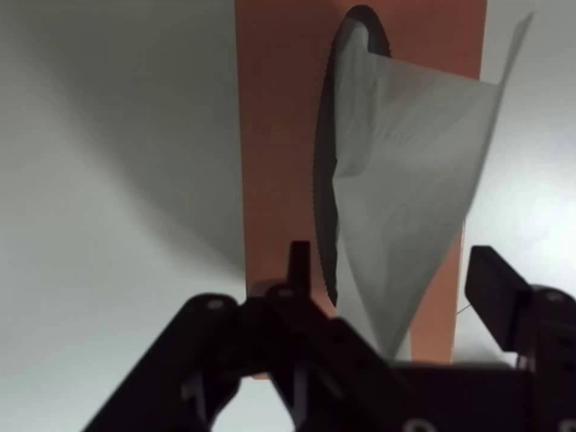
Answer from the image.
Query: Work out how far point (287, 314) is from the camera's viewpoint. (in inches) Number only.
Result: 4.4
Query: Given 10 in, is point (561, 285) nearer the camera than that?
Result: no
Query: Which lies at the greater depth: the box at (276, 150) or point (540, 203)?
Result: point (540, 203)
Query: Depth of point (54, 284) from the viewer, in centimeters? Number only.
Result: 38.1
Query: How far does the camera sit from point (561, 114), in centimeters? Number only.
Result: 31.7
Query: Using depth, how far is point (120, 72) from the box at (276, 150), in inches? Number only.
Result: 7.2
